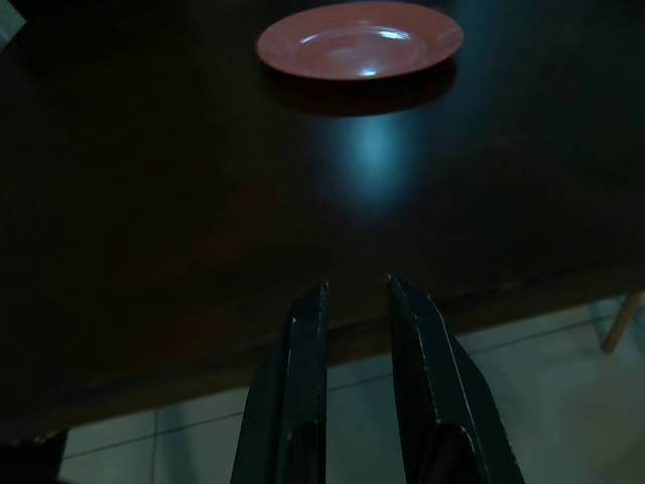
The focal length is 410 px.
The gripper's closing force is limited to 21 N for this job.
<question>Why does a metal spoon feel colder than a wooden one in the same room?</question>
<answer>Metal conducts heat away from your hand faster than wood does.</answer>
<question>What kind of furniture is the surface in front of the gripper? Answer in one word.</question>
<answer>Table</answer>
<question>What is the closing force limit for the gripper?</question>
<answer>21 N</answer>
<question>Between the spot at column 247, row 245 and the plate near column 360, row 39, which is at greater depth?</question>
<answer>plate near column 360, row 39</answer>
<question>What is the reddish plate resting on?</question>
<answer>The plate is on the dark, shiny table.</answer>
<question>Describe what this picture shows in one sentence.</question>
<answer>A dim view past two dark gripper fingers shows a reddish plate on a dark, shiny table, with a pale tiled floor below.</answer>
